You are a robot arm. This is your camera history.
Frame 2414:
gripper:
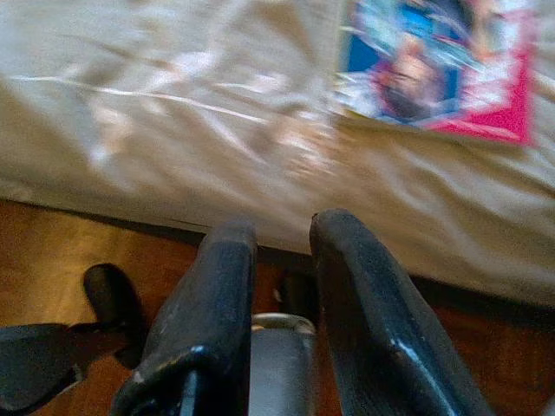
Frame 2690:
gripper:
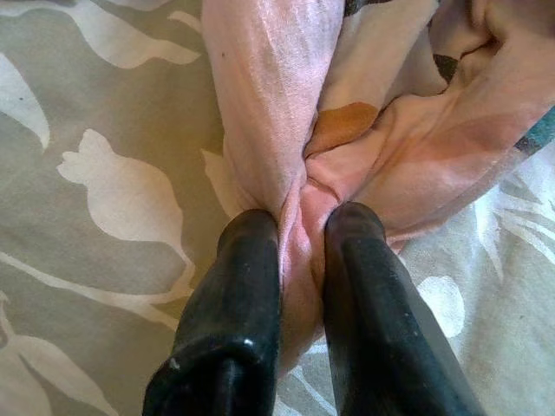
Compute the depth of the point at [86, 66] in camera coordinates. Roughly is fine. Roughly 106 mm from the viewpoint.
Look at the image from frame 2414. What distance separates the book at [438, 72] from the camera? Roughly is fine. Maybe 262 mm.
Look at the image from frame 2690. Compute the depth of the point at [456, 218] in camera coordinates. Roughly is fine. 106 mm.
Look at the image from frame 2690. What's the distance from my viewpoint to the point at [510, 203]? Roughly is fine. It's about 109 mm away.
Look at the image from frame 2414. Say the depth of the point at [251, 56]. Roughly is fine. Close to 272 mm.
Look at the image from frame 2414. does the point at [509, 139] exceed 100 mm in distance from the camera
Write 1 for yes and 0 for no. 1
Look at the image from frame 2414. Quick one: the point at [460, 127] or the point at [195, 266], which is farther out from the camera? The point at [460, 127], it's more distant.
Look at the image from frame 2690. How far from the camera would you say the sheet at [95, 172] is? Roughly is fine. 102 mm from the camera.
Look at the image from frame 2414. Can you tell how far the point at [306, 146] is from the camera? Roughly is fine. The camera is 271 mm from the point at [306, 146].
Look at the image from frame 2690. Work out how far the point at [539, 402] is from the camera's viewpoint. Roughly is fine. 99 mm, roughly.
